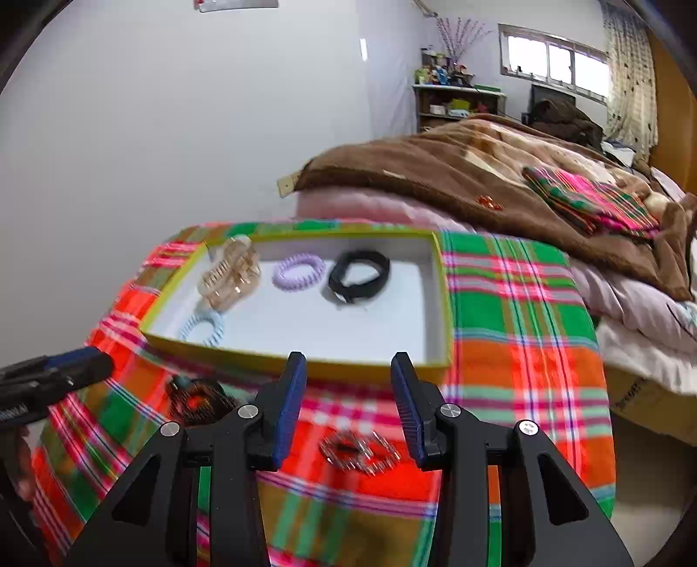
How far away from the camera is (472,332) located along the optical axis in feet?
0.66

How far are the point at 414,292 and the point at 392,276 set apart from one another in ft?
0.10

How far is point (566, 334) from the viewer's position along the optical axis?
181 mm

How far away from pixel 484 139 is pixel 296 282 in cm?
73.9

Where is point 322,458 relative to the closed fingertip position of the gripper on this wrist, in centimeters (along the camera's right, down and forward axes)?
(-1.6, 6.9, 1.9)

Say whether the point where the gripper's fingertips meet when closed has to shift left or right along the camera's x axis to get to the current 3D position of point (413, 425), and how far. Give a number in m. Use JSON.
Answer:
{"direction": "right", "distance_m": 0.021}

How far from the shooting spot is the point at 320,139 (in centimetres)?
122.3

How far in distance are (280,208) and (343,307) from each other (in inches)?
43.05

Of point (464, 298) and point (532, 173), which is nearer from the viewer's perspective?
point (464, 298)

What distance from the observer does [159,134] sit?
0.62 meters

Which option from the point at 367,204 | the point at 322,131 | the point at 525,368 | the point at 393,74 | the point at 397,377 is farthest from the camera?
the point at 393,74

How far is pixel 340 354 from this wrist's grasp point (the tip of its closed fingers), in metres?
0.08

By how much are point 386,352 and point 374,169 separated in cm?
36.0

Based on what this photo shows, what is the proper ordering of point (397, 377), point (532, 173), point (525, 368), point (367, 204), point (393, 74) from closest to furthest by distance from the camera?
point (397, 377) < point (525, 368) < point (367, 204) < point (532, 173) < point (393, 74)

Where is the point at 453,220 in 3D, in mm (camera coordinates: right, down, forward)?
(169, -114, 391)

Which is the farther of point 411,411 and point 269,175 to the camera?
point 269,175

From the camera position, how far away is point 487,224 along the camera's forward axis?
37.2 cm

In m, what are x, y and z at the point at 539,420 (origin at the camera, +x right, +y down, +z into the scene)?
(0.136, 0.090, 0.136)

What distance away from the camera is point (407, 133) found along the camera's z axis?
1847 millimetres

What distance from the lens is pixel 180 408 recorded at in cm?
17.4

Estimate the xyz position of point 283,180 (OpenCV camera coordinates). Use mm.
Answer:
(-294, -521, 1150)

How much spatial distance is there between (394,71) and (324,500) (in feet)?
7.15

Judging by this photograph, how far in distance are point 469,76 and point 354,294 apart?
8.362 ft

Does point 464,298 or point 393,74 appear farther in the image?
point 393,74

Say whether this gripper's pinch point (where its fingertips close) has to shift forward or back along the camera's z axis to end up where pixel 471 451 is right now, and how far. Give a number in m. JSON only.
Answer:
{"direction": "back", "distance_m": 0.071}

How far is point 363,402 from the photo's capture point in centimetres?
17.5

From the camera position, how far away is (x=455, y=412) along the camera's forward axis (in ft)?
0.25
